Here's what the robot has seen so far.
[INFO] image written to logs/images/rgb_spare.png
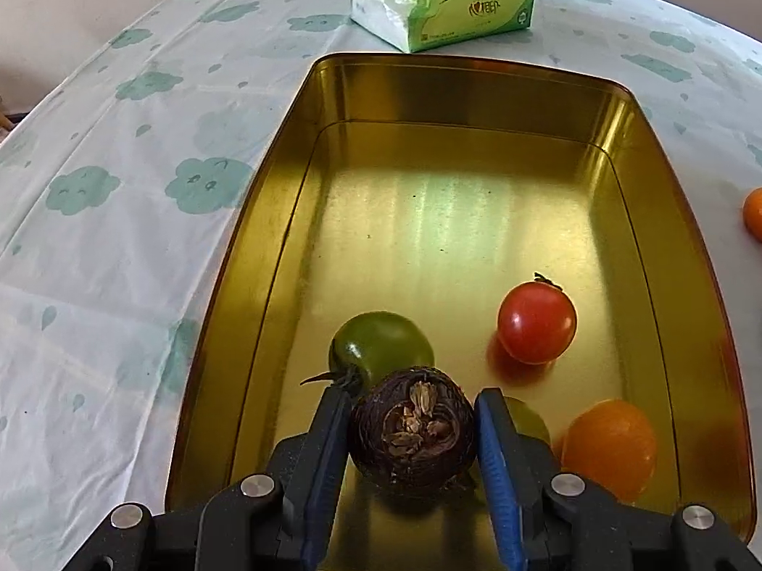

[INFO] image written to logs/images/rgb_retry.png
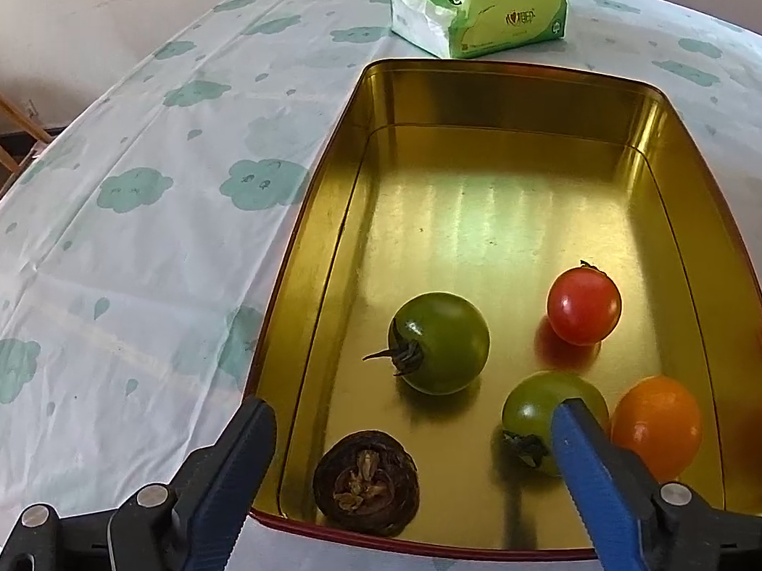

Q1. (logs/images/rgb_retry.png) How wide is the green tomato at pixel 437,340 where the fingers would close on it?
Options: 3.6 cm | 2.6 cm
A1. 3.6 cm

